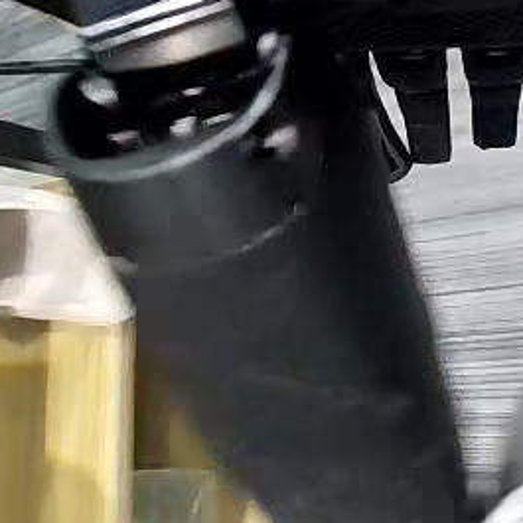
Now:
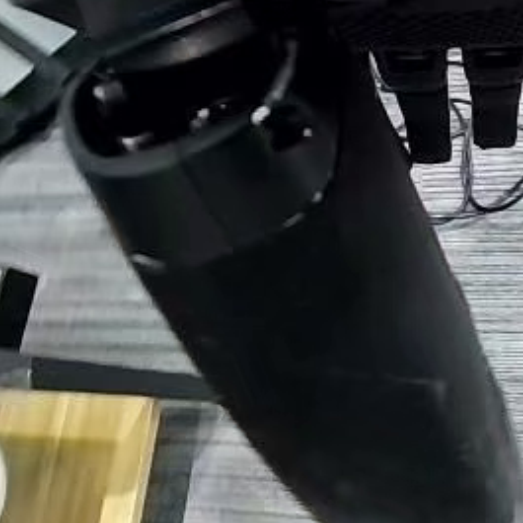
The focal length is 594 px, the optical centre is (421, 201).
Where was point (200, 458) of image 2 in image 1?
hidden
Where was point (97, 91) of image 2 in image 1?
on the gripper
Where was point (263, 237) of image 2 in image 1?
on the gripper
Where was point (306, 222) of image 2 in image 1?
on the gripper
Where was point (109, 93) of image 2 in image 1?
on the gripper
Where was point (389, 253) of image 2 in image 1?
on the gripper
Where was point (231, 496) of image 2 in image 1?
hidden
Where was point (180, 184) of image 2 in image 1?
on the gripper
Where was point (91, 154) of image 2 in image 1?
on the gripper
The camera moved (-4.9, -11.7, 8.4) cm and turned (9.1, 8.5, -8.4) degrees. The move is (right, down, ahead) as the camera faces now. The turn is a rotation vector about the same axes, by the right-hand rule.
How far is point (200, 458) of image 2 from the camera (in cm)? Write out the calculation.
Same point in image 1: hidden, so can't triangulate
Depth by eye ≈ 72.1 cm
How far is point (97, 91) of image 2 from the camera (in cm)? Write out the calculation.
Same point in image 1: it moves with the camera, so can't triangulate
Depth by eye ≈ 6.1 cm
